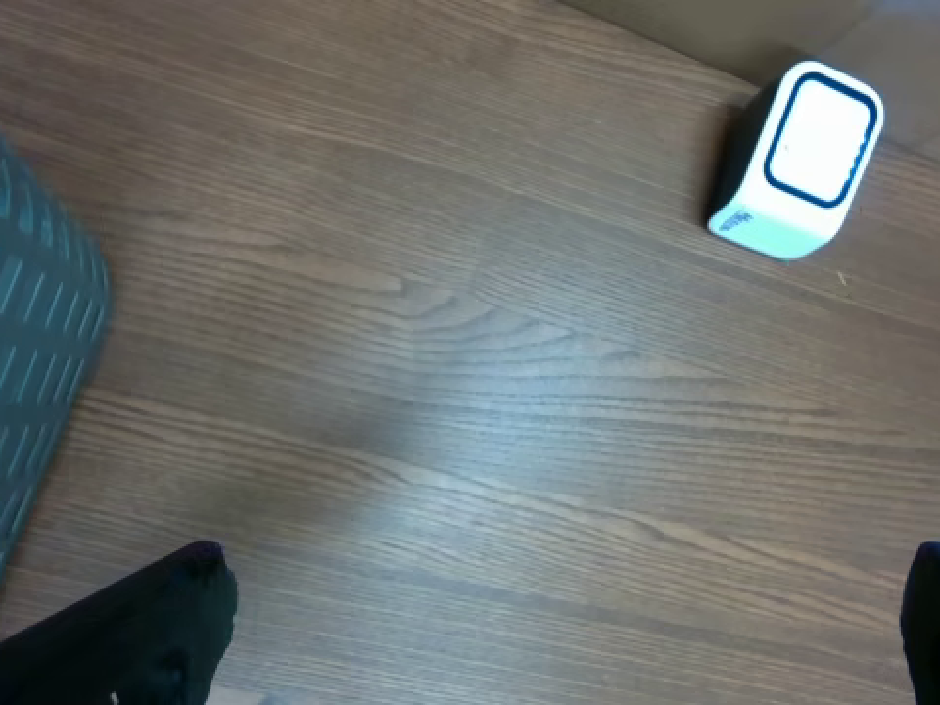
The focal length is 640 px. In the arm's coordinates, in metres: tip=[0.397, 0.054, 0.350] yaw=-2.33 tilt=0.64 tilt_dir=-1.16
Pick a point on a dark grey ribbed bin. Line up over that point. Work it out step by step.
Dark grey ribbed bin: at (10, 271)
Spot straight below the gripper: (392, 463)
Error right in the image ≈ -0.158 m
Error up in the image ≈ 0.081 m
Image right, in the arm's axes = (cos(yaw), sin(yaw)) = (cos(-2.33), sin(-2.33)) = (-0.688, -0.725)
Image up, in the arm's axes = (-sin(yaw), cos(yaw)) = (0.725, -0.688)
Move = error right × image right + error up × image up = -0.158 × (-0.688, -0.725) + 0.081 × (0.725, -0.688) = (0.167, 0.059) m
Target = tip + move = (0.397, 0.054) + (0.167, 0.059) = (0.564, 0.113) m
Distance to move = √(0.167² + 0.059²) = 0.177 m
Lined up already (within 0.02 m)? 0.177 ≥ 0.02, so no
